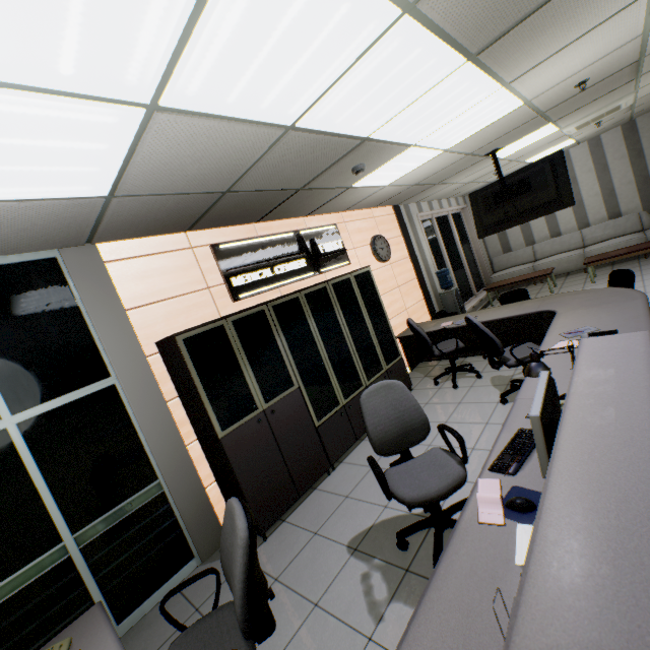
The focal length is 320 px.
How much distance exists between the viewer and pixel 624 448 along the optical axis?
3.79 ft

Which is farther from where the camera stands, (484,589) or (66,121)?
(66,121)

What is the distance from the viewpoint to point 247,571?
60.5 inches

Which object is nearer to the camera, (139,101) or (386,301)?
(139,101)

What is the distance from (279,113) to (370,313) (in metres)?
3.29

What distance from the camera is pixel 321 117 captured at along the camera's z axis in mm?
2387

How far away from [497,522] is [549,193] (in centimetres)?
523

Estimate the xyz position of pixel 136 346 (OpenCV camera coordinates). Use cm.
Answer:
(-185, 21, 319)

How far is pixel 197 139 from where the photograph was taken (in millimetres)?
2086

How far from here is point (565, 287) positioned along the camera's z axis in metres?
8.16

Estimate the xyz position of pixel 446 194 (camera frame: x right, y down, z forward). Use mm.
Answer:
(3183, -3423, 8523)

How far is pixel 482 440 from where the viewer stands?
3.49m

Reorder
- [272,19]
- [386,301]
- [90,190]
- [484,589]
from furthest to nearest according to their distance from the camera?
[386,301] > [90,190] > [272,19] > [484,589]

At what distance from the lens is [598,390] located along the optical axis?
1535 mm

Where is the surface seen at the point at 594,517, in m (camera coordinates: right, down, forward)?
(0.79, 0.56, 0.95)

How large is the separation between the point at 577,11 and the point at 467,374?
4.28m

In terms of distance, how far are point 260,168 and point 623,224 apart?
402 inches

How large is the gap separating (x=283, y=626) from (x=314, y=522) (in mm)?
956

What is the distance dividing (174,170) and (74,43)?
3.74ft

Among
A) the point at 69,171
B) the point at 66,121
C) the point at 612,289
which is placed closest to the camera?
the point at 66,121

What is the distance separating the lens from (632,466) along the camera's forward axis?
1.07 m

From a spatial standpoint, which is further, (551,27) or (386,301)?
(386,301)

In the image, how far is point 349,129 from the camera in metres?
2.75
